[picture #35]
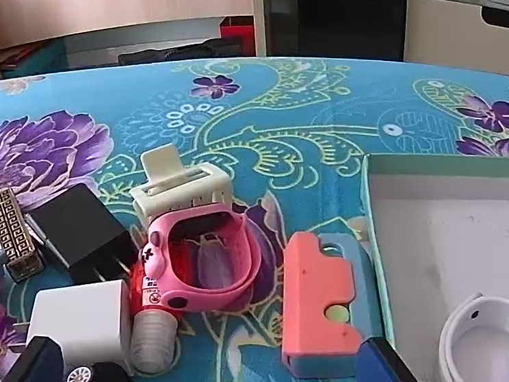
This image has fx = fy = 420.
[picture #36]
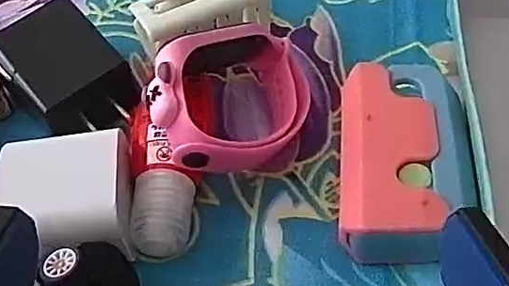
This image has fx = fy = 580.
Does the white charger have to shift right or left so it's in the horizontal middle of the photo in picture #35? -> right
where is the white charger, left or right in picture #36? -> left
